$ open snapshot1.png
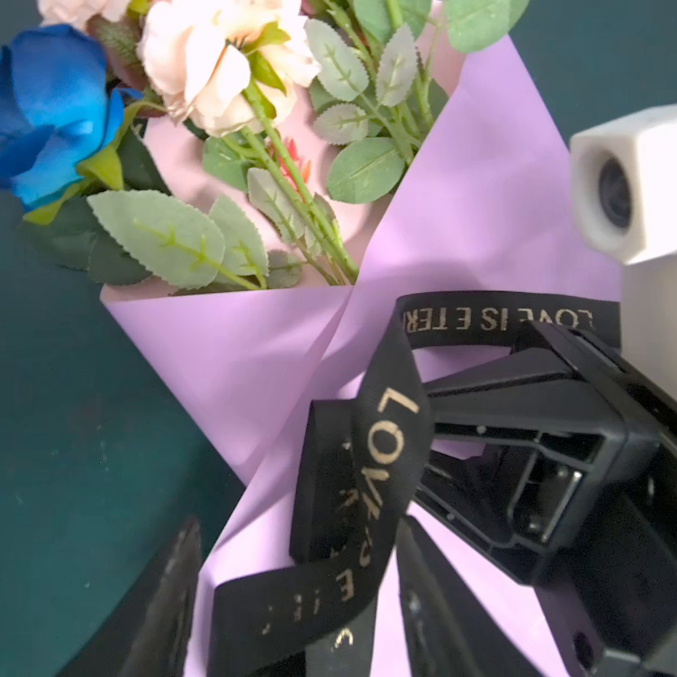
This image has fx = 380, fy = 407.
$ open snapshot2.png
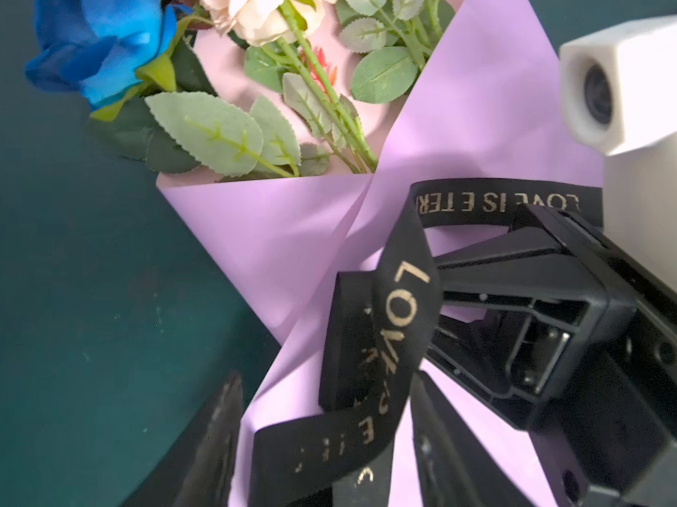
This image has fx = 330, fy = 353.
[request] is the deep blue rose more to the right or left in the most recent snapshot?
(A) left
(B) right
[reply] A
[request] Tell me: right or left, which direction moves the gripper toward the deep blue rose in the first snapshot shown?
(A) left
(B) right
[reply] A
